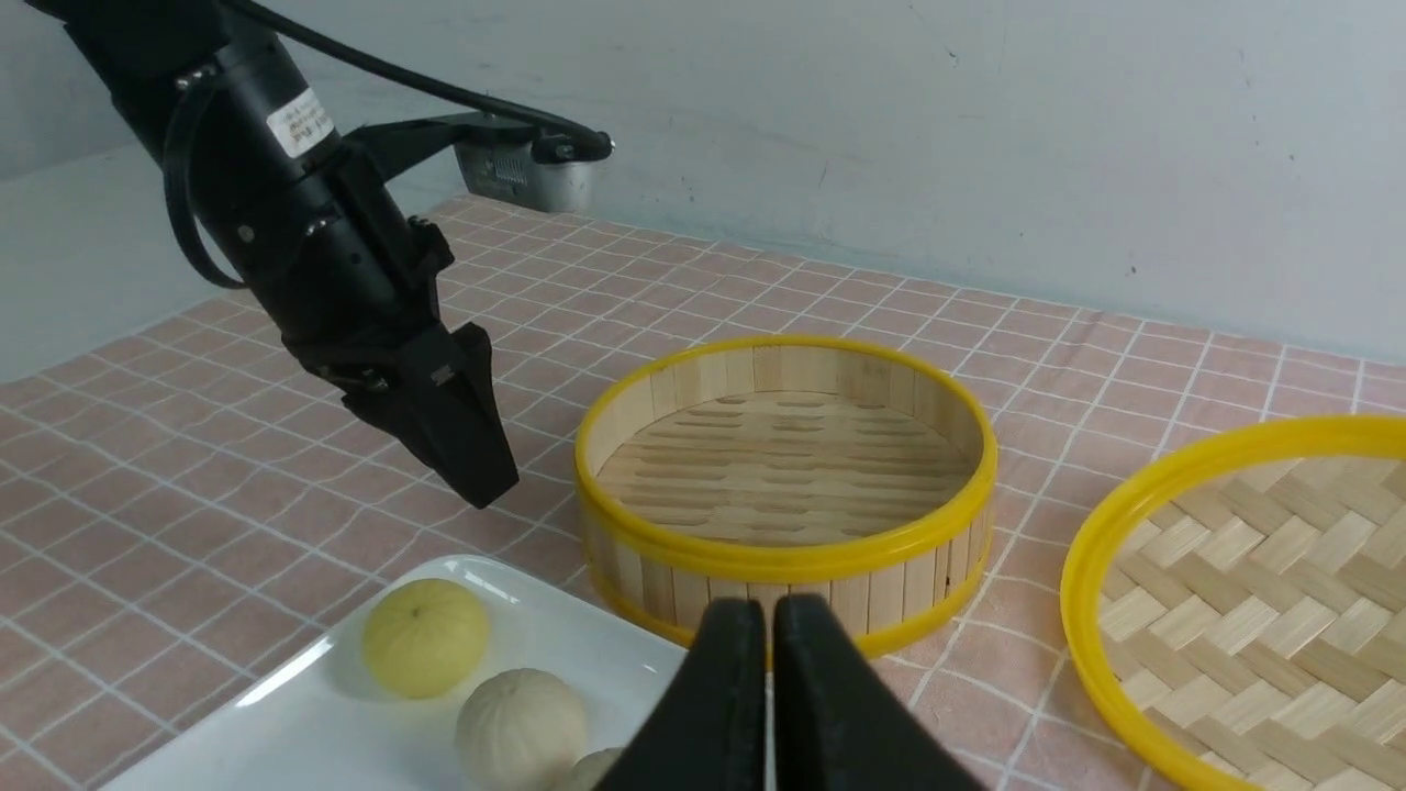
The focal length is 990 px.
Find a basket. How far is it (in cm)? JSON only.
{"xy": [788, 454], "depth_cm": 59.1}
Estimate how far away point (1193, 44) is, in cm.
68.9
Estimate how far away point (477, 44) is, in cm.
100.3
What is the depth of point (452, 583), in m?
0.47
